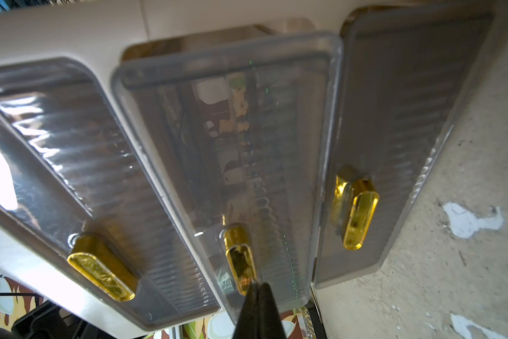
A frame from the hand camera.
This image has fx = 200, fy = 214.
Please estimate the fingertips' distance from the gold handle seen at column 91, row 258. I need it in cm. A rough figure will do. Answer: 8
